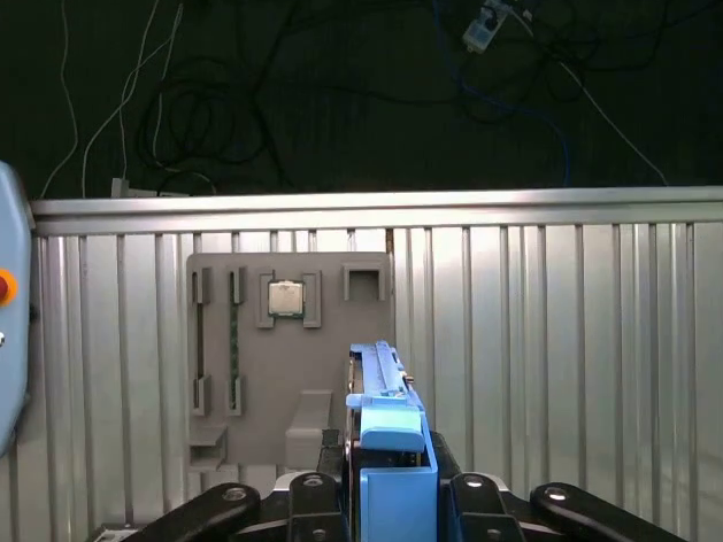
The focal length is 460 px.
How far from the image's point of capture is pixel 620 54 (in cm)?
131.6

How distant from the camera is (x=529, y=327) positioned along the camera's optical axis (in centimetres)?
47.8

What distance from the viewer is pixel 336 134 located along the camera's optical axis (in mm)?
1297

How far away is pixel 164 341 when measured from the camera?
46.9 centimetres

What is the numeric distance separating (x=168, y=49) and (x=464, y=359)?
4.235 feet

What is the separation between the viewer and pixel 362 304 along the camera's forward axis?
0.467m

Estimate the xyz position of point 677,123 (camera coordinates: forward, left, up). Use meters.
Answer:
(1.323, -0.923, 0.431)

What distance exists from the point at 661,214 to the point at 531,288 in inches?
6.31

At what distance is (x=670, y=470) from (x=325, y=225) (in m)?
0.451

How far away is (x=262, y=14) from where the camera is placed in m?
1.296

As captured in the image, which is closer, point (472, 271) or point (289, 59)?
point (472, 271)

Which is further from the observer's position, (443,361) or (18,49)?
(18,49)

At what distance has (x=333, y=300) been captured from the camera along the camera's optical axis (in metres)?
0.464

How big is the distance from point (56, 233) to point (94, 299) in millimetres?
79

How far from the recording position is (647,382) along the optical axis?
1.575ft

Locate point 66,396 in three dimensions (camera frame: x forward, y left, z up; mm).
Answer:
(467, 309, -132)

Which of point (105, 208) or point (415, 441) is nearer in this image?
point (415, 441)

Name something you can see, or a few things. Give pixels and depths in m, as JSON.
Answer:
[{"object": "small square silver chip", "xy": [287, 297], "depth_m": 0.452}, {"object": "disk", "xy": [376, 374], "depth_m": 0.186}]
